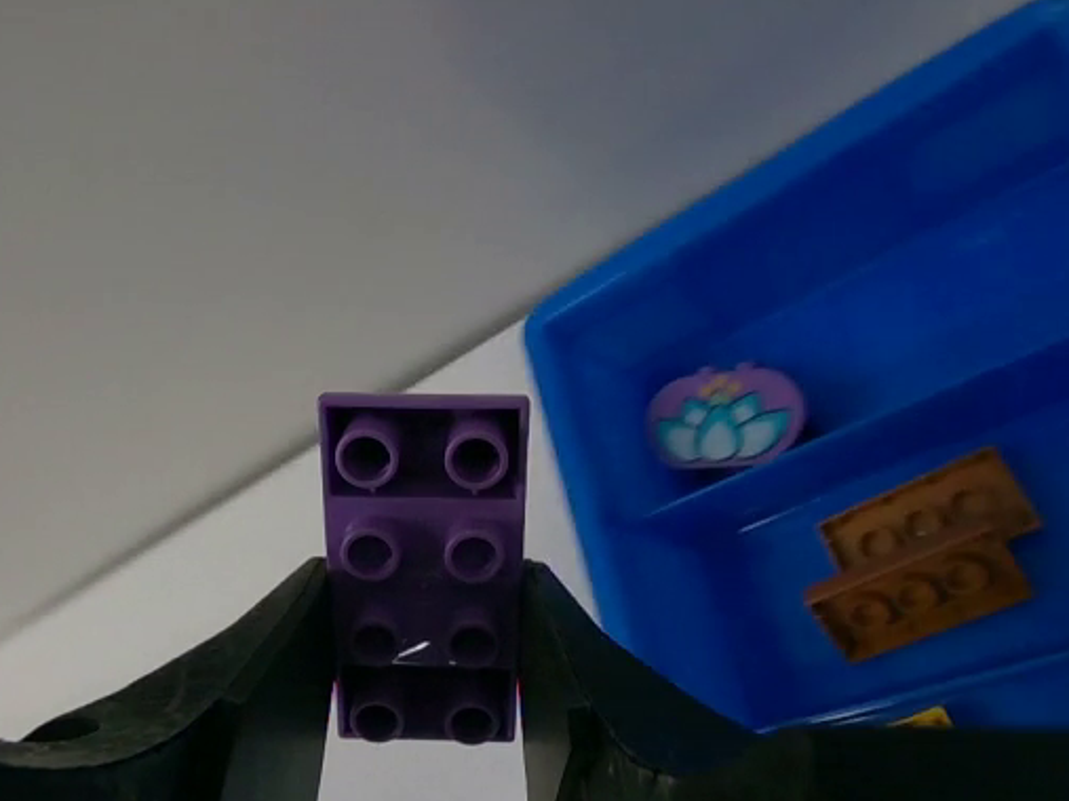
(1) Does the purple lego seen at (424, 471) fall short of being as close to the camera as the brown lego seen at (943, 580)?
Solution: no
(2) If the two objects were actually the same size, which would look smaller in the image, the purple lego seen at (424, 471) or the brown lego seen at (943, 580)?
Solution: the brown lego
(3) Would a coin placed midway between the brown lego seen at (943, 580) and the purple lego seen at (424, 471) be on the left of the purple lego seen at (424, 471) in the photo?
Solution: no
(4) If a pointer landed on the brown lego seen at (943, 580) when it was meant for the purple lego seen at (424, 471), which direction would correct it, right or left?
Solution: left
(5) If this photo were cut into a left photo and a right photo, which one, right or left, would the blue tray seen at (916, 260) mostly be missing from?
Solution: left
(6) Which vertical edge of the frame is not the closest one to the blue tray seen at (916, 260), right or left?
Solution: left
